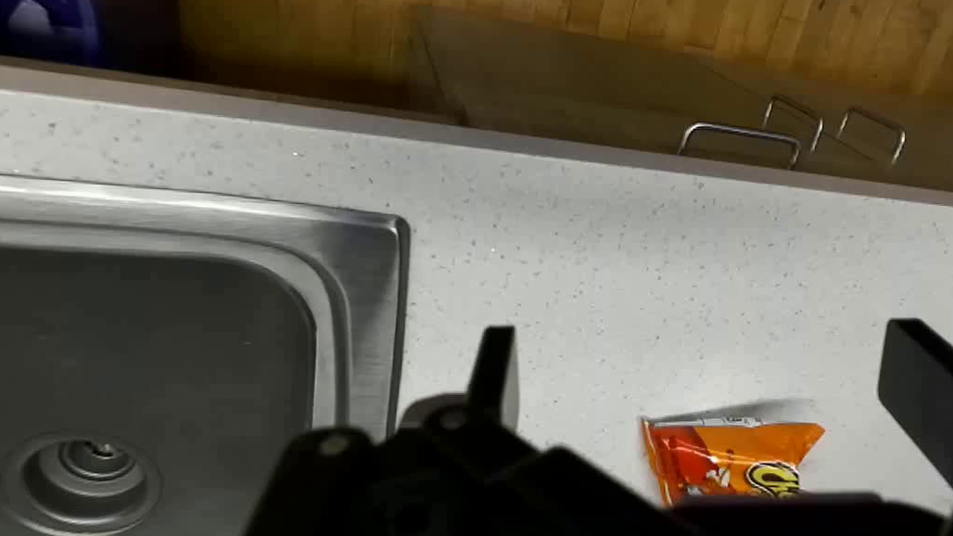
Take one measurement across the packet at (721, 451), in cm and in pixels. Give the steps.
Real span ≈ 11.8 cm
Edges: (644, 456), (814, 446)
Span in pixels = √((814 - 644)² + (456 - 446)²) = 170 px
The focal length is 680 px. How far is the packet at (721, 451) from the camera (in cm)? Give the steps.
Distance = focal length × real span / span in pixels = 680 × 11.8 / 170 = 47.2 cm
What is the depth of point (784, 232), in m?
0.444
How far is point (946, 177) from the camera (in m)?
0.725
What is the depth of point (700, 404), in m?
0.501
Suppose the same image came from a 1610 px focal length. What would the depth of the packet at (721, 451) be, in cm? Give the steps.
Distance = focal length × real span / span in pixels = 1610 × 11.8 / 170 = 111.8 cm
